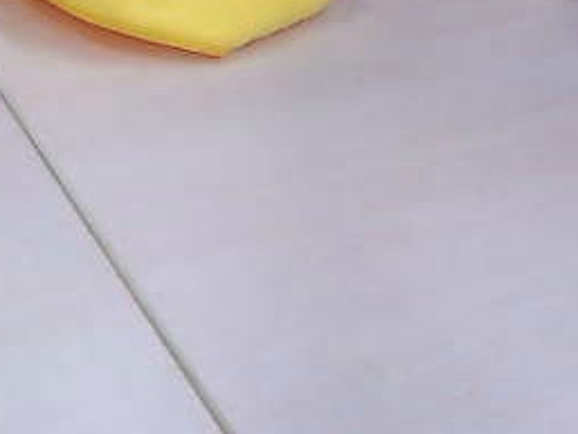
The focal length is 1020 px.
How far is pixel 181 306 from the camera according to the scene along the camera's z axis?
1.048ft

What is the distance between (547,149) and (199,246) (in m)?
0.169

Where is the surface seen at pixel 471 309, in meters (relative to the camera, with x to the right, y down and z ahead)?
(0.060, 0.031, 0.347)

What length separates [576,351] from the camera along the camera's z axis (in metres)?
0.341

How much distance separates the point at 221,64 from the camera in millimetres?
444

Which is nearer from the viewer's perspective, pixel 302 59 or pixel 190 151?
pixel 190 151

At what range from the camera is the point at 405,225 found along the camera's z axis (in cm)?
37.7

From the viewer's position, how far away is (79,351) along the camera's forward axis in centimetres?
29.5

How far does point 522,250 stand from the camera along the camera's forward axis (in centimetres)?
37.9

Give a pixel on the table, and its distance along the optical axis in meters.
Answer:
(511, 322), 0.346 meters

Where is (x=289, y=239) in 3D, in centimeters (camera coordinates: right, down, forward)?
(0.0, 0.8, 35.7)

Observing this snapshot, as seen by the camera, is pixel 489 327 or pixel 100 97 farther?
pixel 100 97

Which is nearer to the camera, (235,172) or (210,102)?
(235,172)

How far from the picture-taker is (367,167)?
15.82 inches

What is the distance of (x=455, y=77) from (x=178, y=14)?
0.129 metres

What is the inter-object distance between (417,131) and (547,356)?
12.6 cm

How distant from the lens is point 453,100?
456 mm

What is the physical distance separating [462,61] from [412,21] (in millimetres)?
39
